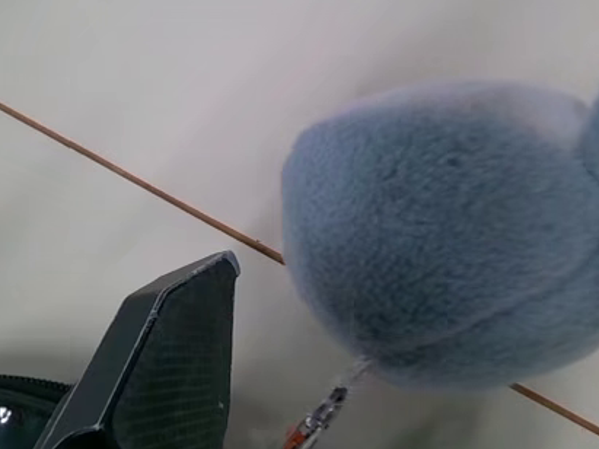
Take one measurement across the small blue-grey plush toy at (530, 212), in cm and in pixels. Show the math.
True size: about 5.3 cm
Edges: (520, 83), (544, 372)
Size in the image = sqrt((544 - 520)^2 + (372 - 83)^2) = 290 px
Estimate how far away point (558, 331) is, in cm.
9.8
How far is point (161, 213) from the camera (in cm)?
17.9
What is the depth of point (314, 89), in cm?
20.2
